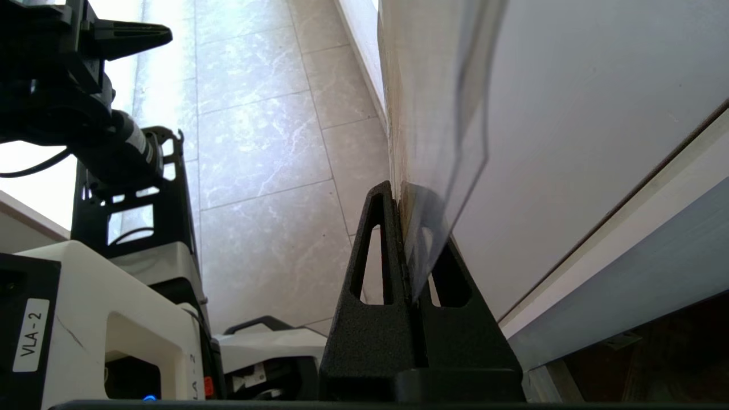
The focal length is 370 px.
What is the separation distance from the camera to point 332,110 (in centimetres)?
181.2

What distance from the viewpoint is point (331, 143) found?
1.707 metres

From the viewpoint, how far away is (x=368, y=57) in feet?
5.724

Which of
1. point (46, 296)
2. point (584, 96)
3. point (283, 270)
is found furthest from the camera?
point (283, 270)

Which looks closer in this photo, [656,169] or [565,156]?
[656,169]

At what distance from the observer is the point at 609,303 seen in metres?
0.224

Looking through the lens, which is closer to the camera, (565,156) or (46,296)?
(46,296)

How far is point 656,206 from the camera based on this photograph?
15.08 inches

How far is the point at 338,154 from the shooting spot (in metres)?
1.672

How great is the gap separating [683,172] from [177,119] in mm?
1998

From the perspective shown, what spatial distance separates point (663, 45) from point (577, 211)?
0.265 m

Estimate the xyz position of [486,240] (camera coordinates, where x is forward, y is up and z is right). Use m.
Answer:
(0.962, -0.092, 0.311)

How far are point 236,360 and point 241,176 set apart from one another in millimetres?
865

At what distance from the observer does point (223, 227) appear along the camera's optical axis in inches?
60.11

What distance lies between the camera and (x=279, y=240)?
4.851ft

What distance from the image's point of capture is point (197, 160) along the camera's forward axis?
172.2cm

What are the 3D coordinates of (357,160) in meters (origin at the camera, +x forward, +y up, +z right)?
(1.646, 0.194, -0.037)

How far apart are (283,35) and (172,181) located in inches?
72.56

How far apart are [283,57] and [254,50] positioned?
196 mm

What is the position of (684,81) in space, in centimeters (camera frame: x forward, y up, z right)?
(35.9, 12.0, 31.1)

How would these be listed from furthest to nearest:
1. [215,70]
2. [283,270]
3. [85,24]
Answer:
1. [215,70]
2. [283,270]
3. [85,24]

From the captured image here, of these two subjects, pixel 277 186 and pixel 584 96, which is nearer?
pixel 584 96

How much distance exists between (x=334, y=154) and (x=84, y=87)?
130.0cm
